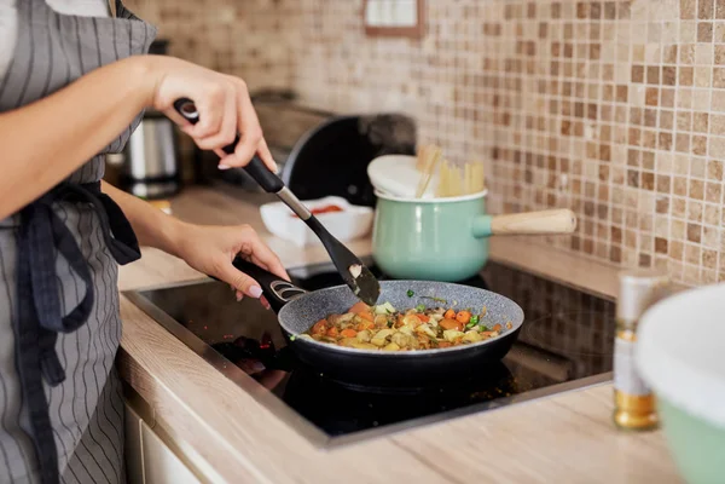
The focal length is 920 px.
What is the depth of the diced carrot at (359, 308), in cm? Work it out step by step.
Endpoints: (349, 309), (370, 309)
Physical size ≈ 2.8 cm
Size in the image = 370 - 349 = 21 px
Depth = focal length × physical size / size in the image = 920 × 2.8 / 21 = 122.7 cm
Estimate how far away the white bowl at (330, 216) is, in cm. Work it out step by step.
Endpoints: (263, 225), (373, 214)
Physical size ≈ 20.2 cm
Size in the image = √((373 - 263)² + (225 - 214)²) = 111 px
Depth = focal length × physical size / size in the image = 920 × 20.2 / 111 = 167.4 cm
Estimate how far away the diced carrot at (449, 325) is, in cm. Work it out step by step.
Endpoints: (439, 323), (463, 325)
Physical size ≈ 3.0 cm
Size in the image = √((463 - 439)² + (325 - 323)²) = 24 px
Depth = focal length × physical size / size in the image = 920 × 3.0 / 24 = 115.0 cm
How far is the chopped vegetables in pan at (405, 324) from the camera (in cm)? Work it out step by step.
Endpoints: (316, 321), (497, 336)
Physical size ≈ 21.8 cm
Size in the image = √((497 - 316)² + (336 - 321)²) = 182 px
Depth = focal length × physical size / size in the image = 920 × 21.8 / 182 = 110.2 cm
